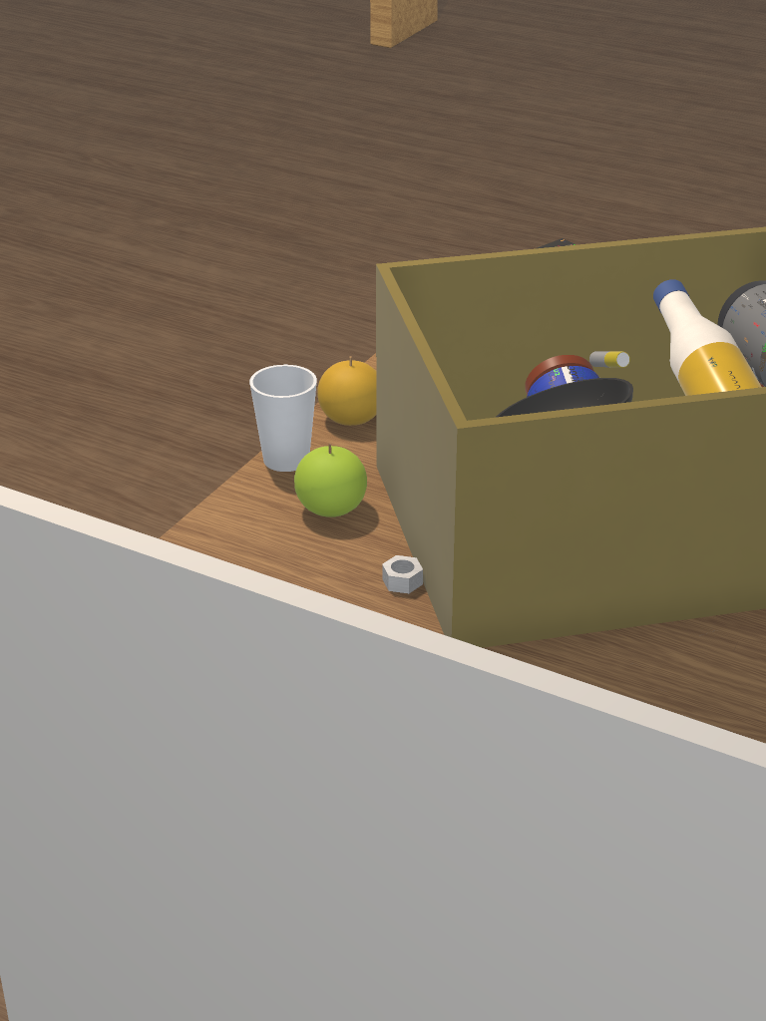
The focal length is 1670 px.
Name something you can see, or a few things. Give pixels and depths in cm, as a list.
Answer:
- battery (609, 359): 151.0 cm
- nut (402, 574): 147.7 cm

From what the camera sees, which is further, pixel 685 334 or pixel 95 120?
pixel 95 120

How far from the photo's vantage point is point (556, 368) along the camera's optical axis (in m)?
1.525

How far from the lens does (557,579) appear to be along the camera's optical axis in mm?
1395

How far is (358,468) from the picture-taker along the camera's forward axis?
61.34 inches

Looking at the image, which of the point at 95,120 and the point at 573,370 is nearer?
the point at 573,370

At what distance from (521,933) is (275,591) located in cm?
29.2

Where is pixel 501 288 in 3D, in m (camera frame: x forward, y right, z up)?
(1.565, 0.111, 0.208)

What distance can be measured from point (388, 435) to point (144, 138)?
2668 millimetres

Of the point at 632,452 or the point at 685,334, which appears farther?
the point at 685,334

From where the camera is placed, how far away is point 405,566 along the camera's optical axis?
1499 mm

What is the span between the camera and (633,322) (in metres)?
1.617

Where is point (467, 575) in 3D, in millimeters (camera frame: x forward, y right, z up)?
(1372, 69, -54)

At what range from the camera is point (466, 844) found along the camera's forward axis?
113.0 cm

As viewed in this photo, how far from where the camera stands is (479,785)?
3.593 ft

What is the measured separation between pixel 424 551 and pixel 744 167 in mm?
2678

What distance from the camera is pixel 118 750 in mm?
1274

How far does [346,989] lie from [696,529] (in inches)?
18.50
